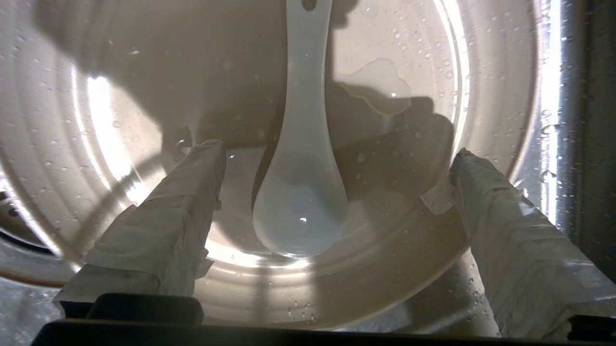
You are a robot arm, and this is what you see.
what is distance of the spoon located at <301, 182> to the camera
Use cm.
14.2 cm.
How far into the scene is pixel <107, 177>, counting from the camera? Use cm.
13.6 cm.
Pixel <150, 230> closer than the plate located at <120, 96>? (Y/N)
Y.
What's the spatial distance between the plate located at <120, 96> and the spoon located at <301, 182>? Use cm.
8.4 cm.
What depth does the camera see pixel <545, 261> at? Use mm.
78 mm.
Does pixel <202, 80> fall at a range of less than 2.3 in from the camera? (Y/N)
N.
